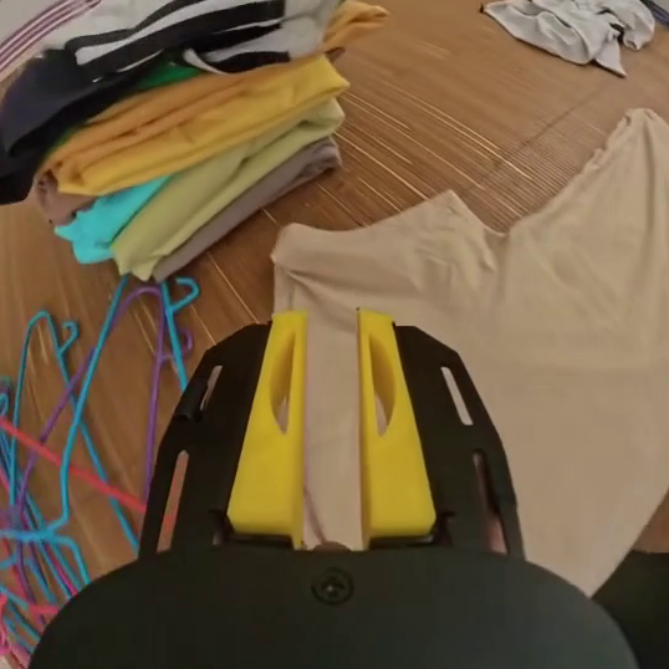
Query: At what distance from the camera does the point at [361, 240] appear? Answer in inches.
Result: Depth: 12.1 in.
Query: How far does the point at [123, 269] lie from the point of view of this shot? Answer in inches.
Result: Roughly 10.9 in from the viewpoint.
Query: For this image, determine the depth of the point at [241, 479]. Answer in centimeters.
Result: Approximately 7.0 cm.
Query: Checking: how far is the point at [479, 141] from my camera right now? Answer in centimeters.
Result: 35.7 cm or so.
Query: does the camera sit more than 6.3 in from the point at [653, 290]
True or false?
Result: True
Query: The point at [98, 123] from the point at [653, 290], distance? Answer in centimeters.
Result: Roughly 48.7 cm in a straight line.
